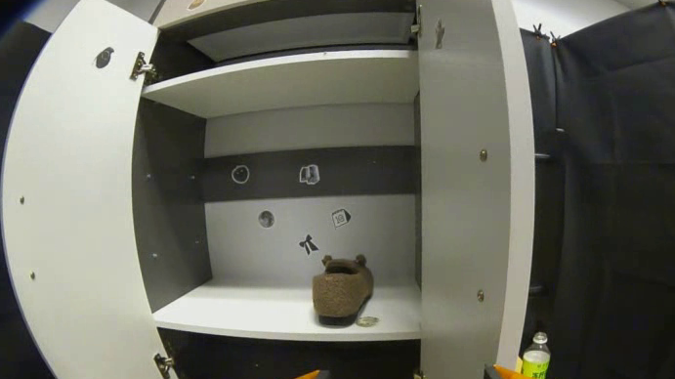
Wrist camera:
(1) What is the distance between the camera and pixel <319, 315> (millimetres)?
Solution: 458
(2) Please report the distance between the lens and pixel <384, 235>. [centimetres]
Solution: 69.0
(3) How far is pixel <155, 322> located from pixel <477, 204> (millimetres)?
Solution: 547
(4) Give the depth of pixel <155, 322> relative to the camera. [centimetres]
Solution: 43.9
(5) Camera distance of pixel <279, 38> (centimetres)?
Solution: 62.1
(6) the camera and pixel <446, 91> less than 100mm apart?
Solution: no
